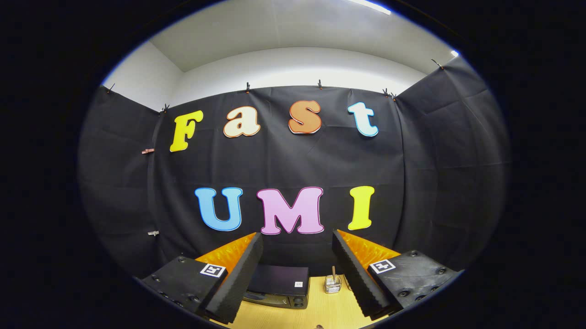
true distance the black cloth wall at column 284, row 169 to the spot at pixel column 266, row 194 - 17.7 cm
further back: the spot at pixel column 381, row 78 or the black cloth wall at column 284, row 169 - the spot at pixel column 381, row 78
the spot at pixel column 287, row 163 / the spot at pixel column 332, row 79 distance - 81.4 cm
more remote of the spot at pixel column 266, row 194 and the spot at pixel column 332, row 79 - the spot at pixel column 332, row 79
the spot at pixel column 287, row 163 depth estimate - 74.2 cm
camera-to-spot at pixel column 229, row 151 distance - 74.3 cm
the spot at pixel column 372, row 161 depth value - 74.8 cm
